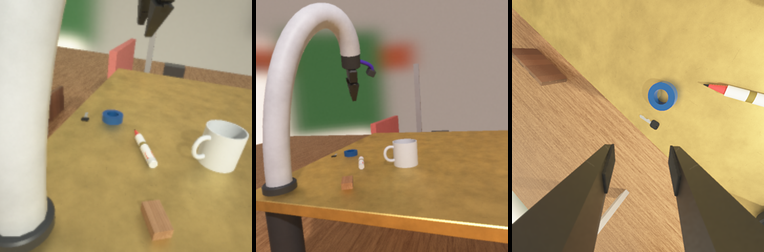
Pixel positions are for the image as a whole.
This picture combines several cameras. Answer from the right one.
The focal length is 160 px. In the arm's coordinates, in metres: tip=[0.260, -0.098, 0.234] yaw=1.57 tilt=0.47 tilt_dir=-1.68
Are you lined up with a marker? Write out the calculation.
Marker: at (739, 94)
Where the gripper would land: (701, 89)
Offset right in the picture ≈ 0.062 m
Offset up in the picture ≈ 0.002 m
Picture right, in the arm's axes = (cos(yaw), sin(yaw)) = (cos(1.57), sin(1.57)) = (0.001, 1.000)
Picture up, in the arm's axes = (-sin(yaw), cos(yaw)) = (-1.000, 0.001)
Move = offset right * picture right + offset up * picture up = 0.062 * (0.001, 1.000) + 0.002 * (-1.000, 0.001) = (-0.002, 0.062) m
New position = tip + move = (0.260, -0.098) + (-0.002, 0.062) = (0.258, -0.036) m
Length of the move = sqrt((-0.002)^2 + 0.062^2) = 0.062 m
Lined up (within 0.02 m)? 0.062 >= 0.02, so no
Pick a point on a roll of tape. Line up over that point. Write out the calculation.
Roll of tape: at (654, 97)
Where the gripper would land: (701, 89)
Offset right in the picture ≈ -0.089 m
Offset up in the picture ≈ -0.025 m
Picture right, in the arm's axes = (cos(yaw), sin(yaw)) = (cos(1.57), sin(1.57)) = (0.001, 1.000)
Picture up, in the arm's axes = (-sin(yaw), cos(yaw)) = (-1.000, 0.001)
Move = offset right * picture right + offset up * picture up = -0.089 * (0.001, 1.000) + (-0.025) * (-1.000, 0.001) = (0.025, -0.089) m
New position = tip + move = (0.260, -0.098) + (0.025, -0.089) = (0.285, -0.187) m
Length of the move = sqrt(0.025^2 + (-0.089)^2) = 0.092 m
Lined up already (within 0.02 m)? 0.092 >= 0.02, so no
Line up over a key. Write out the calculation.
Key: at (652, 123)
Where the gripper would land: (701, 89)
Offset right in the picture ≈ -0.097 m
Offset up in the picture ≈ -0.090 m
Picture right, in the arm's axes = (cos(yaw), sin(yaw)) = (cos(1.57), sin(1.57)) = (0.001, 1.000)
Picture up, in the arm's axes = (-sin(yaw), cos(yaw)) = (-1.000, 0.001)
Move = offset right * picture right + offset up * picture up = -0.097 * (0.001, 1.000) + (-0.090) * (-1.000, 0.001) = (0.090, -0.097) m
New position = tip + move = (0.260, -0.098) + (0.090, -0.097) = (0.350, -0.195) m
Length of the move = sqrt(0.090^2 + (-0.097)^2) = 0.132 m
Lined up already (within 0.02 m)? 0.132 >= 0.02, so no
